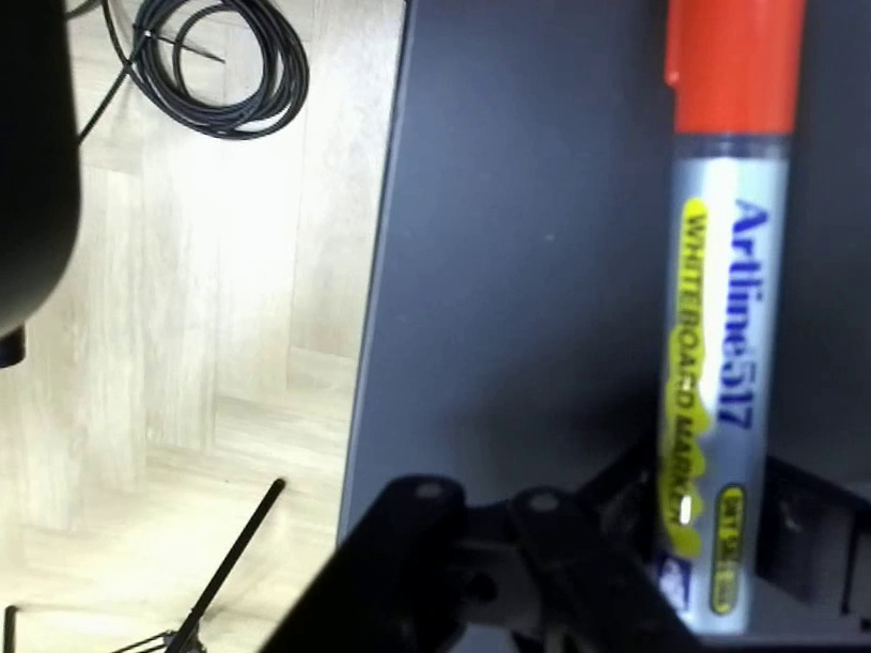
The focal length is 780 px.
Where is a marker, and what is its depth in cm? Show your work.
Location: (727, 307)
Opposite edges: (667, 309), (775, 315)
Size in pixels = √((775 − 667)² + (315 − 309)²) = 108 px
Physical size ≈ 1.8 cm
Distance = focal length × physical size ÷ size in pixels = 780 × 1.8 ÷ 108 = 13.0 cm
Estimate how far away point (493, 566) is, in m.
0.117
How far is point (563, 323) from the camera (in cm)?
15.3
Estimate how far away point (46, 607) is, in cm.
117.5
